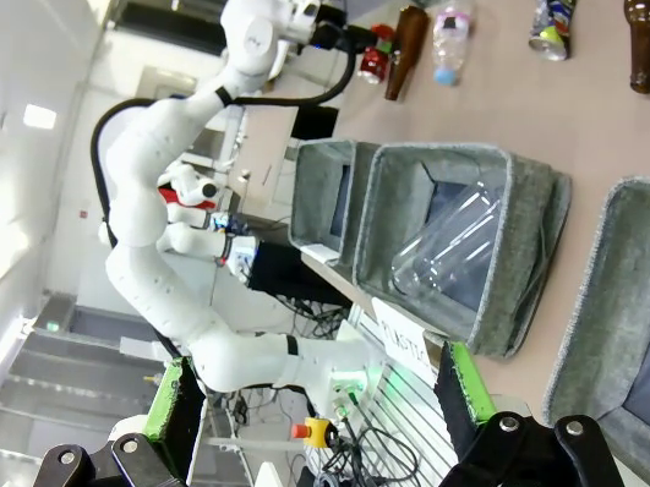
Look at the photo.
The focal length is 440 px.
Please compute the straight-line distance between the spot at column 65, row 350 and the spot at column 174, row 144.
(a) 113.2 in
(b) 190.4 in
(b) 190.4 in
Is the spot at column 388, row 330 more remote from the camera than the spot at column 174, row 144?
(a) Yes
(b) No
(b) No
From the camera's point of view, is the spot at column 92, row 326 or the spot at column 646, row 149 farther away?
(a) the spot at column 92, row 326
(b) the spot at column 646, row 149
(a) the spot at column 92, row 326
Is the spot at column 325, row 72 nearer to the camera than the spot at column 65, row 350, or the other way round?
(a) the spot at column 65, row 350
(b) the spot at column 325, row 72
(b) the spot at column 325, row 72
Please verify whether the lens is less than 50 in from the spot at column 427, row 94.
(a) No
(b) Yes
(b) Yes
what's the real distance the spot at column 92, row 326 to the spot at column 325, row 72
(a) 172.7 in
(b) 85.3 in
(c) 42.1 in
(a) 172.7 in
